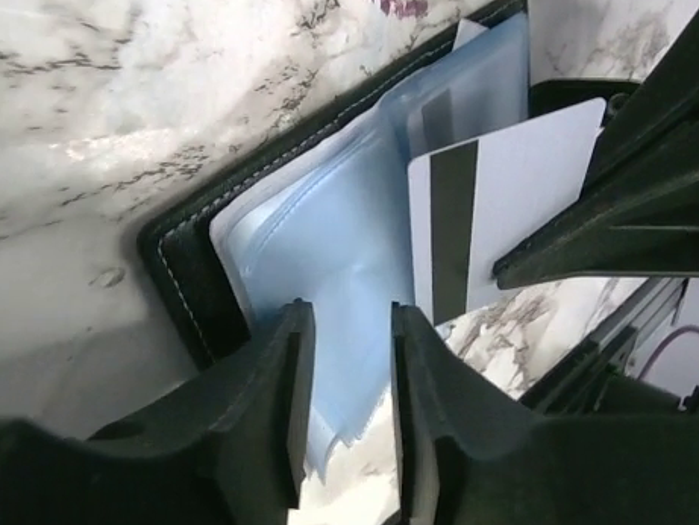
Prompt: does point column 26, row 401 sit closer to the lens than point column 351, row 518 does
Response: Yes.

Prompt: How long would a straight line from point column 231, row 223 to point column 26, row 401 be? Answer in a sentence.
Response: The distance separating point column 231, row 223 and point column 26, row 401 is roughly 2.0 inches.

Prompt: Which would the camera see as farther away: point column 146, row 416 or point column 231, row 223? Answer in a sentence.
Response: As for point column 146, row 416 and point column 231, row 223, the farther away is point column 231, row 223.

